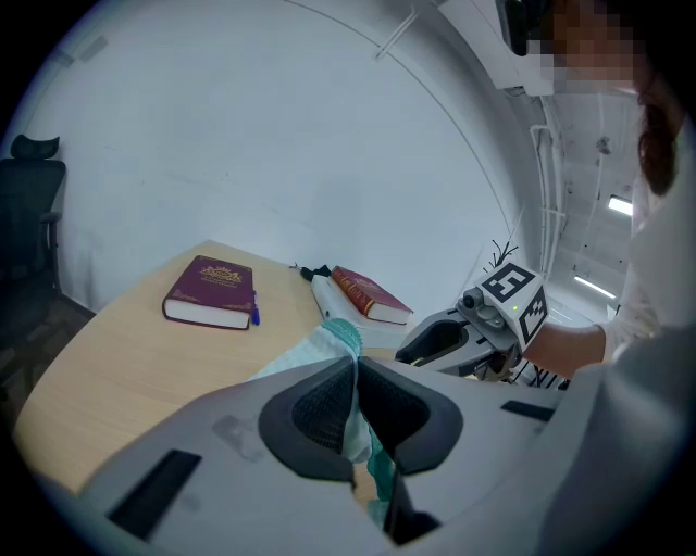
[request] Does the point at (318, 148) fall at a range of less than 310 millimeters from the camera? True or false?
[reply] false
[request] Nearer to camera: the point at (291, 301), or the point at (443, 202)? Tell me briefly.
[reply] The point at (291, 301) is closest.
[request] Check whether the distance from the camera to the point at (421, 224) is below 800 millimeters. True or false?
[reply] false
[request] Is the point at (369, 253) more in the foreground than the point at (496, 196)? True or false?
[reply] true
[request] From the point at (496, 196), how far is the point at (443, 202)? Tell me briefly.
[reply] 960 millimeters
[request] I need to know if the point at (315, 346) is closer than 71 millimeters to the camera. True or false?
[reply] false
